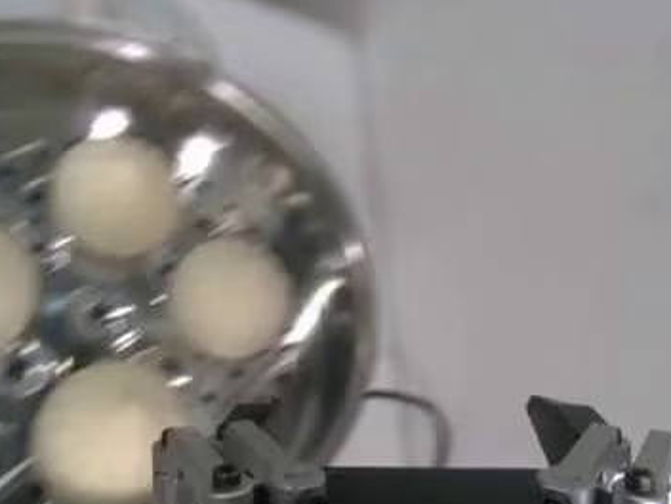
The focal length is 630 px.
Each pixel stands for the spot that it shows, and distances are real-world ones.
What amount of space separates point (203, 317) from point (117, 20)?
44.1 centimetres

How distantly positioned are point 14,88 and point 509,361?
38.9cm

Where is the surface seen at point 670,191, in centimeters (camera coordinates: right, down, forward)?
(21.1, -3.8, 38.3)

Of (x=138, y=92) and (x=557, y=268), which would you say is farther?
(x=557, y=268)

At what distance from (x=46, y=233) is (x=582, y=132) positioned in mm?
368

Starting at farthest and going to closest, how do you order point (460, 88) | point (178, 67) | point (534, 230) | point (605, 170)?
point (460, 88), point (534, 230), point (605, 170), point (178, 67)

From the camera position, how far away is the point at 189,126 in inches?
16.99

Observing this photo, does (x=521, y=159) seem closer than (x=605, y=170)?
No

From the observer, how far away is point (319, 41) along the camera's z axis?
821mm

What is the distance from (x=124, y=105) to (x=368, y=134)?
398mm

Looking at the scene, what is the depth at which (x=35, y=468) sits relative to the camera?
1.047 ft

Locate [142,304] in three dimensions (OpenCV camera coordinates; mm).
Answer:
(-115, 32, 388)

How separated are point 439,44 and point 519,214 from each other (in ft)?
0.795

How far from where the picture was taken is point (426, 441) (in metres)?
0.588

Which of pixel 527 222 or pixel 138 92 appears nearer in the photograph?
pixel 138 92

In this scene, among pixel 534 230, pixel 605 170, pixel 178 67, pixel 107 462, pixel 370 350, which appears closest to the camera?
pixel 107 462

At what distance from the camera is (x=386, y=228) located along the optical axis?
706mm

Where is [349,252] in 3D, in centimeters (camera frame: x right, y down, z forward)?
(0.9, 0.1, 38.6)

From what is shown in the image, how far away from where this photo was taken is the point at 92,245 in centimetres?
37.9

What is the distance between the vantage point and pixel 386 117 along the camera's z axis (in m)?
0.745

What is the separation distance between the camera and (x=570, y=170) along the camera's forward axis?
0.463 meters

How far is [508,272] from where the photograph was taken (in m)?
0.511

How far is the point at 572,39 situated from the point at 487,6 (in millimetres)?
134
